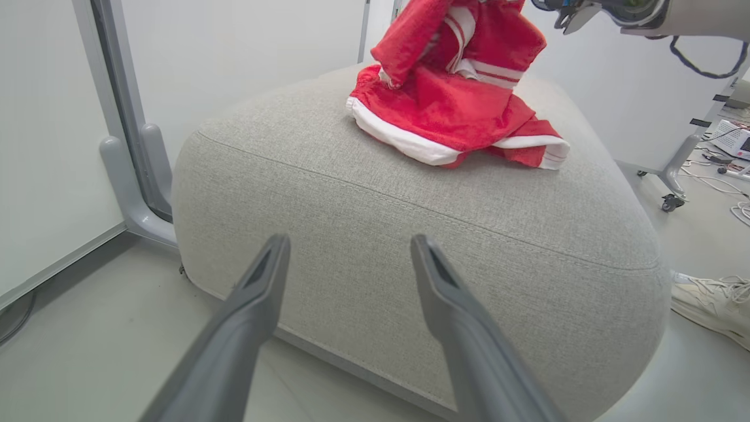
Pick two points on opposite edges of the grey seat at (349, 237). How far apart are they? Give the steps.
Real span ≈ 52.1 cm
Opposite edges: (175, 224), (660, 261)
Span in the image = √((660 - 175)² + (261 - 224)²) = 486 px
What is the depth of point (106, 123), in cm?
52.1
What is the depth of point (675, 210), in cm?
115.8
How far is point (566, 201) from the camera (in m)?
0.290
